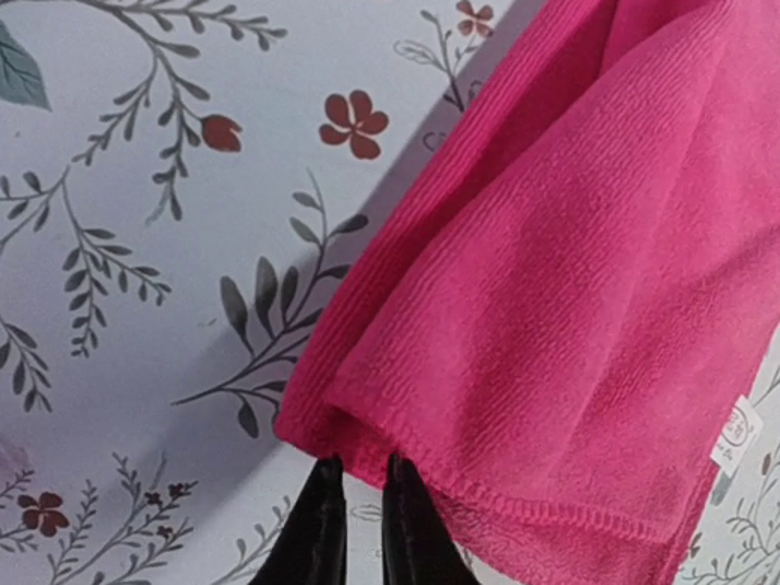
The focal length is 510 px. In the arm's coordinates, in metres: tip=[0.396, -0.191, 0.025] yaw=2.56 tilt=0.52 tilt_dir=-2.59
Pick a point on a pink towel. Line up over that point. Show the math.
Pink towel: pixel (550, 331)
Where the gripper would land: (351, 452)
Error right in the picture ~ 0.038 m
Error up in the picture ~ 0.028 m
Picture right, in the arm's axes = (cos(yaw), sin(yaw)) = (cos(2.56), sin(2.56)) = (-0.836, 0.549)
Picture up, in the arm's axes = (-sin(yaw), cos(yaw)) = (-0.549, -0.836)
Move = error right * picture right + error up * picture up = 0.038 * (-0.836, 0.549) + 0.028 * (-0.549, -0.836) = (-0.047, -0.003) m
Goal = tip + move = (0.396, -0.191) + (-0.047, -0.003) = (0.349, -0.194) m
Length of the move = sqrt((-0.047)**2 + (-0.003)**2) = 0.047 m
Lined up to begin with (within 0.02 m)? 0.047 >= 0.02, so no
